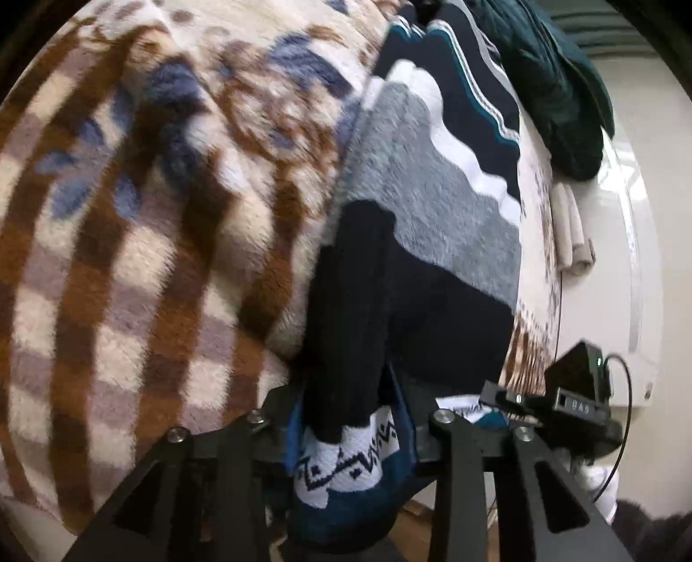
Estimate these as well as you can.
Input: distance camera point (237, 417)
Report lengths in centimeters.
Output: 7.5
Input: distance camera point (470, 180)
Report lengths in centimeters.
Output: 17.0
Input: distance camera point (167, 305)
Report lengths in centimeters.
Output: 6.3
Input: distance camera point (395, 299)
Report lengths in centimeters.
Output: 12.1
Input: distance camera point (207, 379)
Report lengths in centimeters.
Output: 7.0
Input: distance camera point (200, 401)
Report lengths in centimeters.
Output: 6.7
